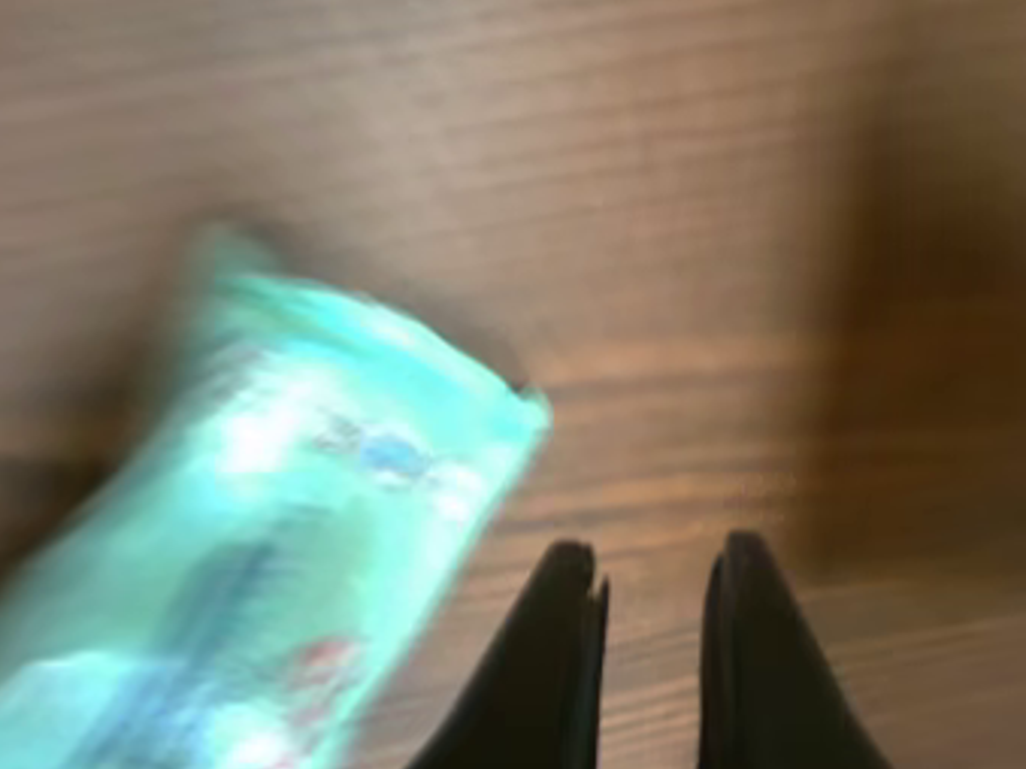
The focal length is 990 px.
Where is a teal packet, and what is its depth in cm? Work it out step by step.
Position in the image: (174, 661)
Opposite edges: (77, 521), (350, 732)
Apparent size = √((350 - 77)² + (732 - 521)²) = 345 px
True size ≈ 6.2 cm
Depth = focal length × true size / apparent size = 990 × 6.2 / 345 = 17.8 cm
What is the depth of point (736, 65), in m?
0.233
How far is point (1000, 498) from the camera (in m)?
0.261
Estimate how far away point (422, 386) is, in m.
0.189
